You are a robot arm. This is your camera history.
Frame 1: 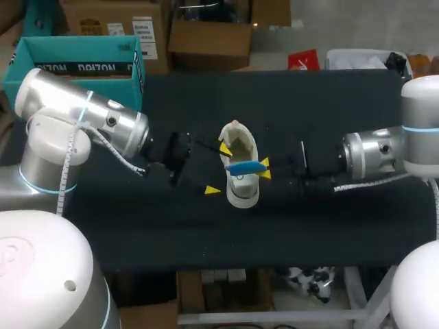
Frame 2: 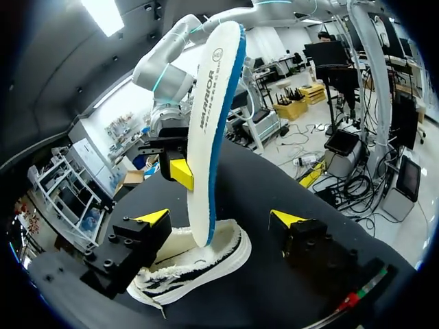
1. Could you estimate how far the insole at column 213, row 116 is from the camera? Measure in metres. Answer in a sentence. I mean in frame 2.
The insole at column 213, row 116 sits 0.097 meters from the camera.
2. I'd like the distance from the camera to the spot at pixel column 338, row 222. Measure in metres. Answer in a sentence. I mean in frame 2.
The estimated depth of the spot at pixel column 338, row 222 from the camera is 0.145 meters.
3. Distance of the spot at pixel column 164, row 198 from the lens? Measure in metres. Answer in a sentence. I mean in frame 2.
The picture puts the spot at pixel column 164, row 198 at a depth of 0.424 meters.
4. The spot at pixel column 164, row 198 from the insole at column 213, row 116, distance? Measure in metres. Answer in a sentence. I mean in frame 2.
distance from the spot at pixel column 164, row 198 to the insole at column 213, row 116 is roughly 0.398 meters
